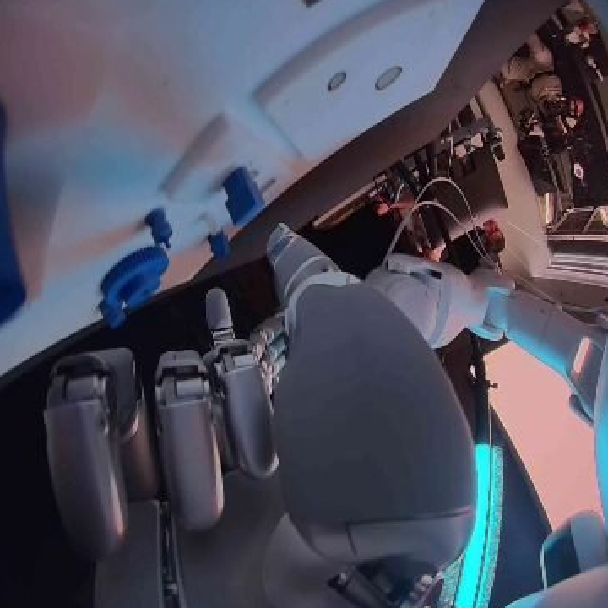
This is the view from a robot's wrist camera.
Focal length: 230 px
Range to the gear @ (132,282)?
Looks like 15.6 cm.
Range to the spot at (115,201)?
Looks like 8.6 cm.
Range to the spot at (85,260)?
Looks like 9.9 cm.
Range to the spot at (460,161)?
Looks like 109.7 cm.
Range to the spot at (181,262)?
Looks like 24.6 cm.
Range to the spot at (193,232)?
Looks like 19.7 cm.
